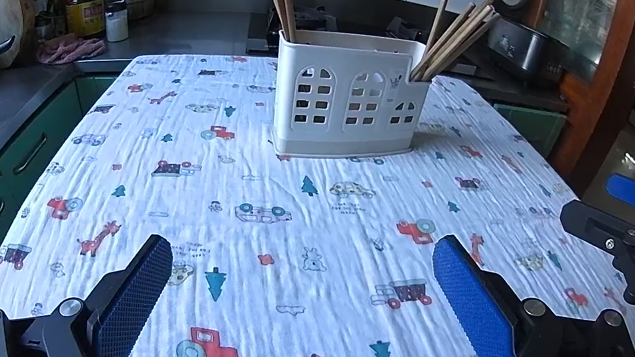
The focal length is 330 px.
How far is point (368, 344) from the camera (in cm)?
21.6
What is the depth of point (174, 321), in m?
0.211
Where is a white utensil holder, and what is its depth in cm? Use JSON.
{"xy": [347, 99], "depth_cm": 37.1}
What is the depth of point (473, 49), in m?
1.162
